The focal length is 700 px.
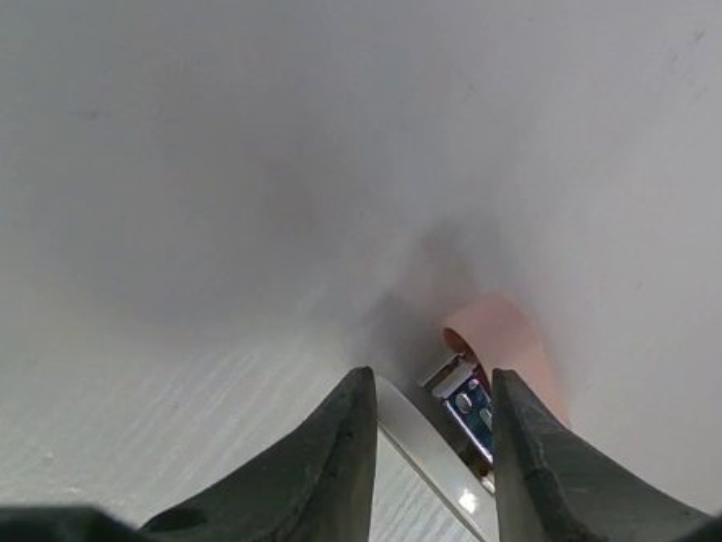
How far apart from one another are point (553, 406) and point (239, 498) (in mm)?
111

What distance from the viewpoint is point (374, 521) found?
17.9 cm

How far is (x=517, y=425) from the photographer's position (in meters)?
0.11

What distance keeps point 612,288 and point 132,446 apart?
5.08 inches

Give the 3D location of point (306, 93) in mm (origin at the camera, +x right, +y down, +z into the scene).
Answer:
(-11, -37, 150)

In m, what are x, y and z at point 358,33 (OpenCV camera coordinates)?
(0.000, -0.050, 0.151)

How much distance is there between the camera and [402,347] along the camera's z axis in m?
0.17

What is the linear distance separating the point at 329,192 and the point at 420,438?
0.06m

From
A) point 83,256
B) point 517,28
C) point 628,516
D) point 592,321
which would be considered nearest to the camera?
point 628,516

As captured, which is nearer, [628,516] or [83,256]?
[628,516]

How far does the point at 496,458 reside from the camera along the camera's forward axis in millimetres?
126

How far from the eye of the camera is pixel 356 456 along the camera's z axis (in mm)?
106

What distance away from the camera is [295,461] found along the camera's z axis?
0.311 feet

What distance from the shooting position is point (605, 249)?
18.7cm

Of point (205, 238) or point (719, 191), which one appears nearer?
point (205, 238)

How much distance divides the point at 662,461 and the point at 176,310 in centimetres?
16.0

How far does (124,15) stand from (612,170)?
121 millimetres

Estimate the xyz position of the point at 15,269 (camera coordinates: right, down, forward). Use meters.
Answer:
(-0.063, 0.000, 0.137)

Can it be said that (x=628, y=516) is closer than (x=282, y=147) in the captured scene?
Yes

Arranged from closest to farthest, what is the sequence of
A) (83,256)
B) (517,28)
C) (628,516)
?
(628,516) < (83,256) < (517,28)

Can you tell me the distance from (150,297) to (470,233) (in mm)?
74

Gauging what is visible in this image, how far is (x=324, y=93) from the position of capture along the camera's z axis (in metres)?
0.15

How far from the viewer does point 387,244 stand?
16.3cm
